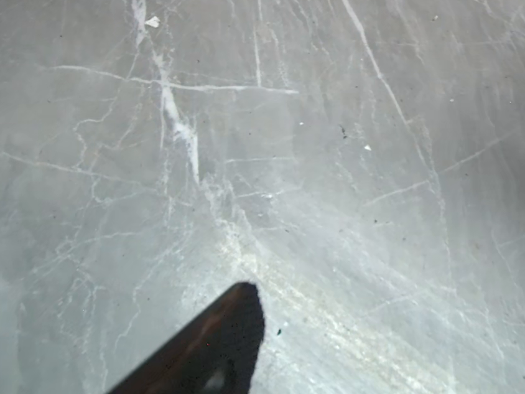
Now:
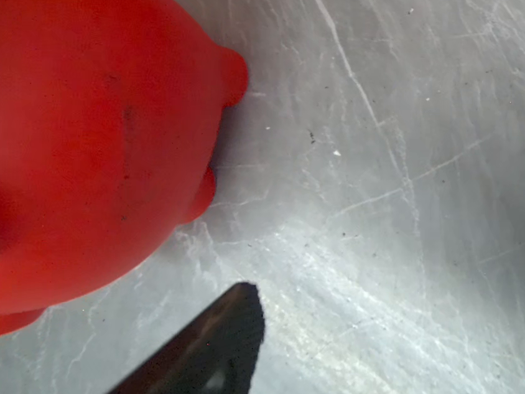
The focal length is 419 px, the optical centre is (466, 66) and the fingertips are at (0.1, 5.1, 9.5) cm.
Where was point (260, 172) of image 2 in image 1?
[295, 164]
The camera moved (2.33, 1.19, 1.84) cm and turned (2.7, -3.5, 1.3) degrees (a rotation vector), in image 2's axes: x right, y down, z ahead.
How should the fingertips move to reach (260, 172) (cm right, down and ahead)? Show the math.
Match in image 1: (295, 164)
Lens distortion: small
With the camera's turn undone = (295, 164) rotated by (-2.7, 3.5, -1.3) degrees = (325, 186)
Disparity in x = 325 - 260 = 65 px
Pixels from centre = 325 - 466 = -141 px
Depth = (focal length * move right - pixels from centre * move ahead) / disparity = (419 * 2.33 - (-141) * 1.84) / 65 = (976.27 - (-259.44)) / 65 = 1235.71 / 65 = 19.0 cm
Right of the camera ≈ -9.4 cm
Down from the camera ≈ 4.5 cm
Offset = (right, down, depth) - fingertips = (-9.4, 4.5, 19.0) - (0.1, 5.1, 9.5) = (-9.5, -0.6, 9.5) cm
Is that point where the fingertips would close? no
